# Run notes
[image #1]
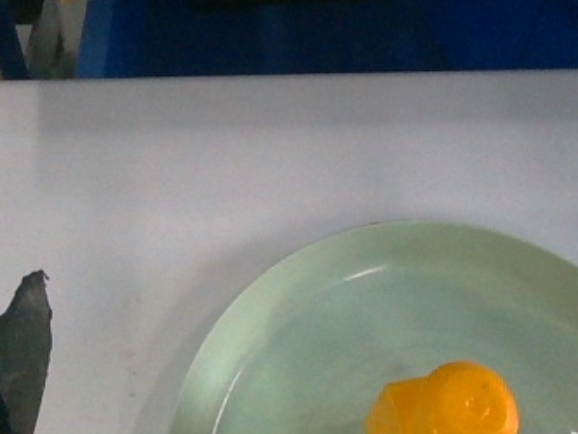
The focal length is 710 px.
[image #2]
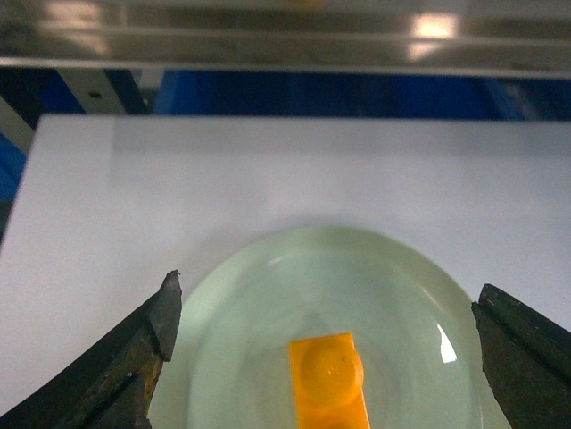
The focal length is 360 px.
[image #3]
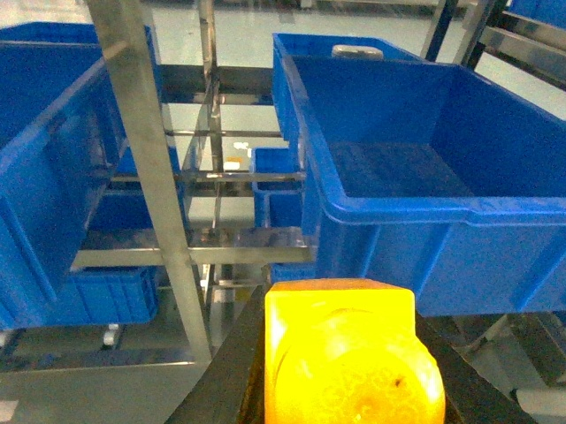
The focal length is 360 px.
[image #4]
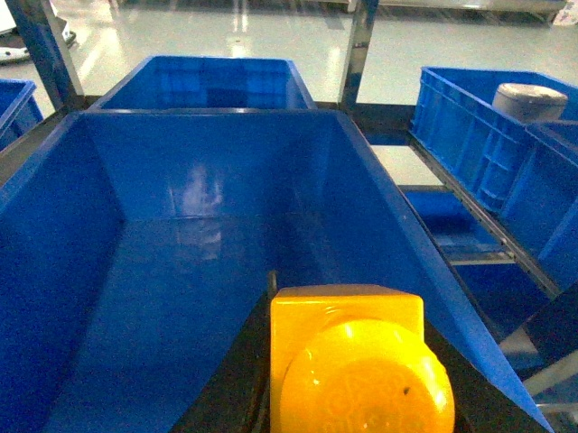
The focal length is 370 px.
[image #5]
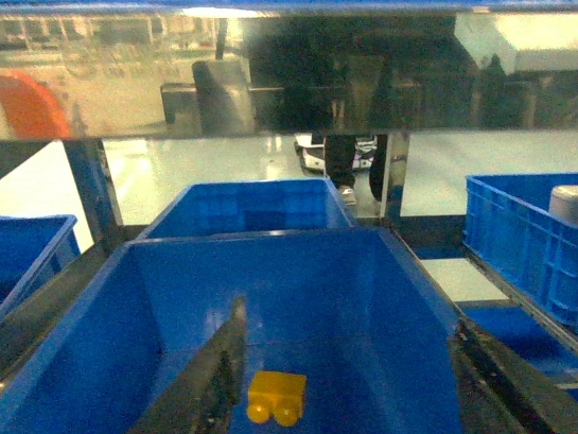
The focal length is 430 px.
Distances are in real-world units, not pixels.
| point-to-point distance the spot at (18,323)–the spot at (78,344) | 35.9 centimetres |
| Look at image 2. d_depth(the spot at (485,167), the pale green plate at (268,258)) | 4.9 centimetres |
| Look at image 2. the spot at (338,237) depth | 21.8 centimetres |
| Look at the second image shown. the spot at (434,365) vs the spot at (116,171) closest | The spot at (434,365) |
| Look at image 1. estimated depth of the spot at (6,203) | 27.6 centimetres |
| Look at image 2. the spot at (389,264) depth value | 21.8 centimetres |
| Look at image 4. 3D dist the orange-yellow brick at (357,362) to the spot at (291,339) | 1.5 centimetres |
